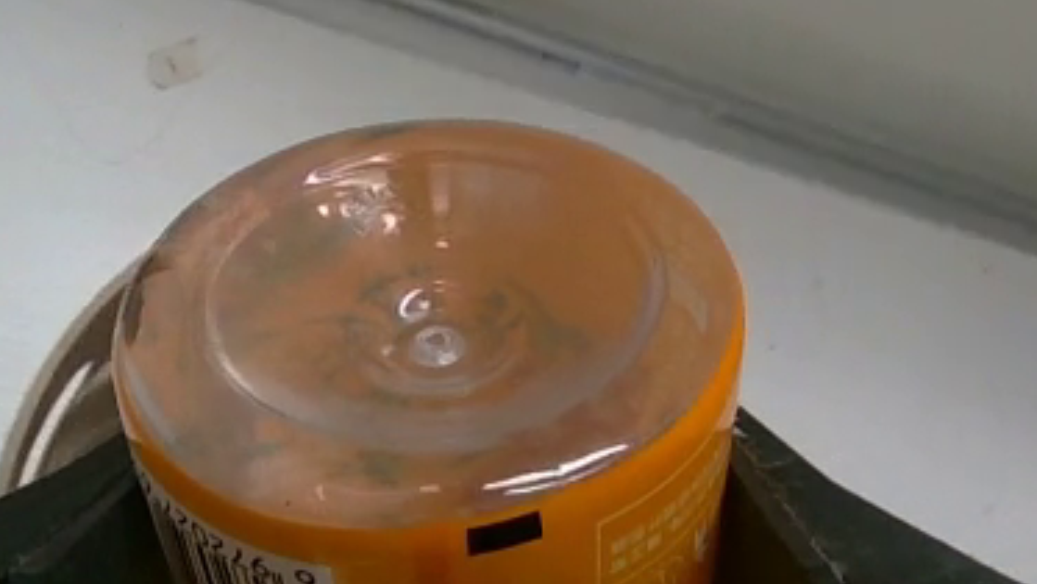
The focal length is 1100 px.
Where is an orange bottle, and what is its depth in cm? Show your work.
Pixel: (429, 354)
Edge pixels: (144, 478), (711, 556)
Apparent size = √((711 - 144)² + (556 - 478)²) = 572 px
True size ≈ 5.6 cm
Distance = focal length × true size / apparent size = 1100 × 5.6 / 572 = 10.8 cm
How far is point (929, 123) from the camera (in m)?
0.671
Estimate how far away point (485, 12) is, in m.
0.631
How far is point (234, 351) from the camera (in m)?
0.104
